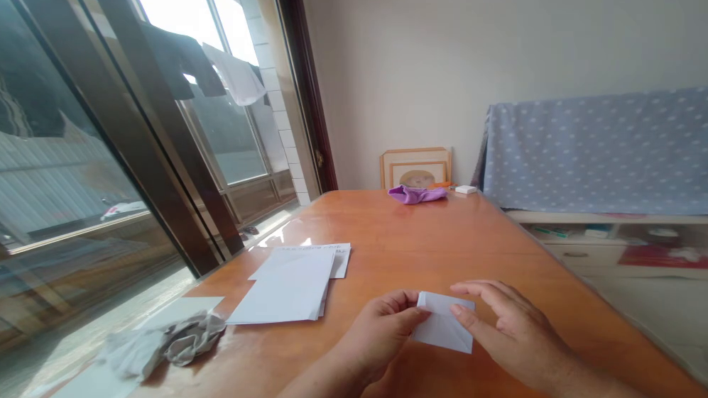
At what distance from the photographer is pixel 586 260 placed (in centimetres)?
117.9

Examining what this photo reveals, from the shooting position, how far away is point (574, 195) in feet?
4.06

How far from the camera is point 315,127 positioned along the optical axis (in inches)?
53.41

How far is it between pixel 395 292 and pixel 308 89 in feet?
4.61

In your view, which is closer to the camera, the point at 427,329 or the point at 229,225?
the point at 427,329

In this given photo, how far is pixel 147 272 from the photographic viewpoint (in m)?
2.08

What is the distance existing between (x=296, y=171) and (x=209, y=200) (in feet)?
3.04

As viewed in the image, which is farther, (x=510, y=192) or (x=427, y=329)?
(x=510, y=192)

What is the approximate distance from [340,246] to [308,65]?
1275 millimetres

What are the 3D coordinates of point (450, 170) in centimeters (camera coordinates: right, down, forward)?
(68.2, -26.4, 155.8)

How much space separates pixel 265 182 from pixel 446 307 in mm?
3438

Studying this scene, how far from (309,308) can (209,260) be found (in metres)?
0.47

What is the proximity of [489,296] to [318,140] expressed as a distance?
1.35 meters

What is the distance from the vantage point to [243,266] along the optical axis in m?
0.60

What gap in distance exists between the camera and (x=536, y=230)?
1.34 m

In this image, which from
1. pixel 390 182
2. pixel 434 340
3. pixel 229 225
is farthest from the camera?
pixel 390 182

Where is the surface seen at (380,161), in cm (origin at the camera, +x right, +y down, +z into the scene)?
(19.4, -35.6, 162.8)

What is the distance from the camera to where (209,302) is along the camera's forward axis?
0.45 meters

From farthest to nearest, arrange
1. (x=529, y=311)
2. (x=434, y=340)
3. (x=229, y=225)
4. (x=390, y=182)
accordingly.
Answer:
(x=390, y=182) > (x=229, y=225) > (x=434, y=340) > (x=529, y=311)

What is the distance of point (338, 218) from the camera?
0.90m

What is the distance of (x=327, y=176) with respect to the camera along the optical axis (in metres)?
1.50

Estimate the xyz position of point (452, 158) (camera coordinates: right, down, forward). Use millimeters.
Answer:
(676, -371, 1529)
